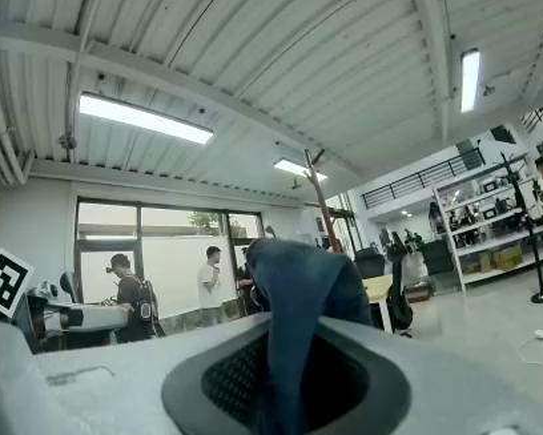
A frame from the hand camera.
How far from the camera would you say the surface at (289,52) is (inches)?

56.3 inches

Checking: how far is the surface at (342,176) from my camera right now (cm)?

403.2 centimeters

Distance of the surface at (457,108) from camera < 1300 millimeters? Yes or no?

no

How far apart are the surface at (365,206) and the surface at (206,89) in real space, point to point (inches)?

207.4 inches

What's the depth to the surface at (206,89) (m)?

1.614 meters

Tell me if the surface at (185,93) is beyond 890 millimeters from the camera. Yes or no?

yes

